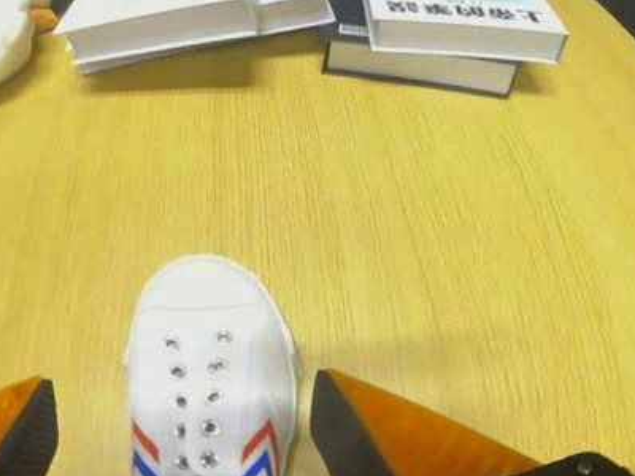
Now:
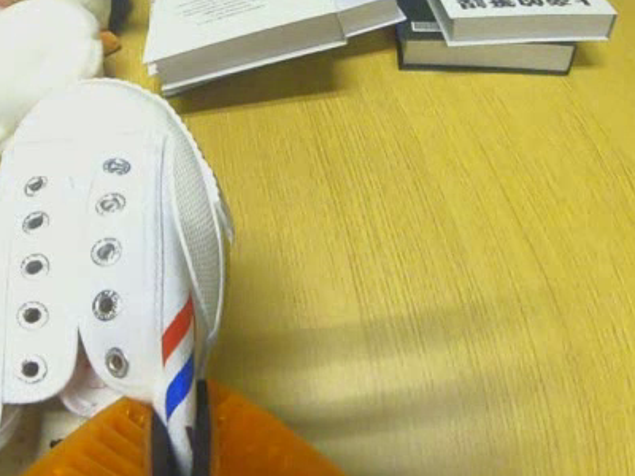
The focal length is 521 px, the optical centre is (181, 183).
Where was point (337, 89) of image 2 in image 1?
[251, 85]
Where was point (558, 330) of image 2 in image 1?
[434, 365]
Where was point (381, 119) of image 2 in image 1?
[288, 119]
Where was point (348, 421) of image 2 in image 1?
hidden
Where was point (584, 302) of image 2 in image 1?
[474, 337]
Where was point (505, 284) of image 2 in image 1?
[380, 304]
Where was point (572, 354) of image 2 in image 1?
[448, 395]
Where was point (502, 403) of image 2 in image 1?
hidden
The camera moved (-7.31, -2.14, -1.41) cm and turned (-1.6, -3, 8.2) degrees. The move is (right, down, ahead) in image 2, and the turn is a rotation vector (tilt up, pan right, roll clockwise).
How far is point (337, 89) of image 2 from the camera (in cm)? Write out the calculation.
Match in image 1: (251, 85)
Lens distortion: too large to triangulate
Estimated depth ~ 43.7 cm
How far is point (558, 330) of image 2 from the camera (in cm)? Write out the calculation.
Match in image 1: (434, 365)
Lens distortion: too large to triangulate
Estimated depth ~ 25.8 cm
